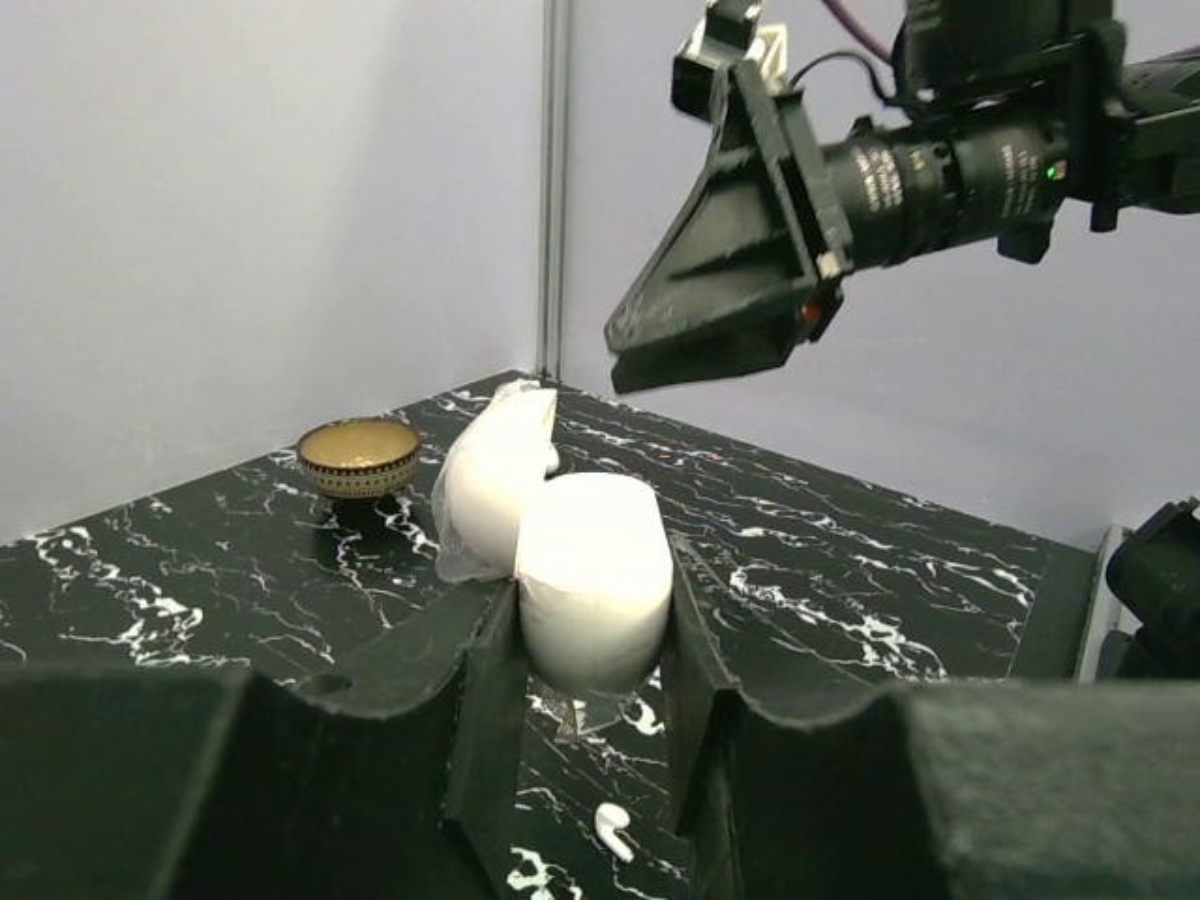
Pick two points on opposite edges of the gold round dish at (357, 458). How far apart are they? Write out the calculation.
Physical size ≈ 10.2 cm
Opposite edges: (299, 458), (417, 458)
Apparent size = 417 - 299 = 118 px
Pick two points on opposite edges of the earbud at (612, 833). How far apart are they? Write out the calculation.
Physical size ≈ 2.7 cm
Opposite edges: (610, 802), (615, 855)
Apparent size = √((615 - 610)² + (855 - 802)²) = 53 px
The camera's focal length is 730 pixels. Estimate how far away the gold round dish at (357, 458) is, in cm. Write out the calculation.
Distance = focal length × physical size / apparent size = 730 × 10.2 / 118 = 63.1 cm
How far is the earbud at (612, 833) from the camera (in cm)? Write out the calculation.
Distance = focal length × physical size / apparent size = 730 × 2.7 / 53 = 37.2 cm
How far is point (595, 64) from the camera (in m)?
0.905
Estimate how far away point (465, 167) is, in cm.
88.0
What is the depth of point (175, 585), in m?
0.568
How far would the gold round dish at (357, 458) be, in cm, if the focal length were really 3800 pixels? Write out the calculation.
Distance = focal length × physical size / apparent size = 3800 × 10.2 / 118 = 328.5 cm
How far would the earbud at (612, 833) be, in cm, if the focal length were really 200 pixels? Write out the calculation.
Distance = focal length × physical size / apparent size = 200 × 2.7 / 53 = 10.2 cm
